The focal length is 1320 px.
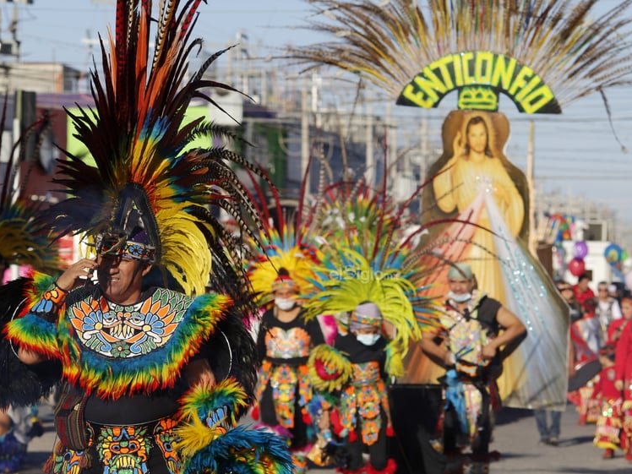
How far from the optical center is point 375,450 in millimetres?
10473

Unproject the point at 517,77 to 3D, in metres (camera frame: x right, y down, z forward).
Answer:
(2.01, -1.59, 13.16)

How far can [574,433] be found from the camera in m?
15.9

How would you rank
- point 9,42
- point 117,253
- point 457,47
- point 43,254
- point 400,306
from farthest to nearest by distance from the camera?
point 9,42 → point 457,47 → point 400,306 → point 43,254 → point 117,253

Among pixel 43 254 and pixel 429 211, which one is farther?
pixel 429 211

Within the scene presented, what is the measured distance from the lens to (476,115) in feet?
43.7

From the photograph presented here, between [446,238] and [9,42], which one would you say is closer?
[446,238]

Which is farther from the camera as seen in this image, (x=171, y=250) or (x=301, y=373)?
(x=301, y=373)

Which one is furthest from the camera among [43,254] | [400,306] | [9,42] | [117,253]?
[9,42]

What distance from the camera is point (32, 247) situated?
30.4 ft

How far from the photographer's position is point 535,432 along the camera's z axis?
51.3 feet

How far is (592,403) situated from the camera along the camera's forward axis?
1716cm

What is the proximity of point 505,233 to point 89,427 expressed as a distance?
340 inches

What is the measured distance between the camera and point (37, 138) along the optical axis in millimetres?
10456

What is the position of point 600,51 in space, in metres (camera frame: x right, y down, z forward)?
(2.77, -1.80, 12.87)

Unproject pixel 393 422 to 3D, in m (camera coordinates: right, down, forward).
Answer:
(0.66, 1.58, 11.29)

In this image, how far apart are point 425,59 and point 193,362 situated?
8.44 meters

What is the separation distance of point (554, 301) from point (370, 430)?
350 centimetres

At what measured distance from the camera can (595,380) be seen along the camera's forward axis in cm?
1672

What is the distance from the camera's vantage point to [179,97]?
18.4 feet

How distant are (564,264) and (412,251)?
32.7 meters

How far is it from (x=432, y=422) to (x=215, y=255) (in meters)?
5.60

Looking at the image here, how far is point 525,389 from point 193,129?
313 inches
